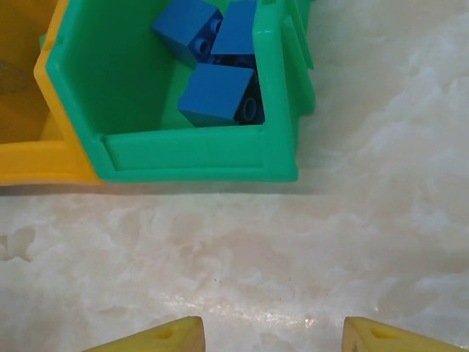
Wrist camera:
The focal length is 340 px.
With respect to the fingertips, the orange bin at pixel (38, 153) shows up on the left side of the frame.
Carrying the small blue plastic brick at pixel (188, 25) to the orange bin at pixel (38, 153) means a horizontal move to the left in the frame.
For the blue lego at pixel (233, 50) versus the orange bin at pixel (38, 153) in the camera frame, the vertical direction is up.
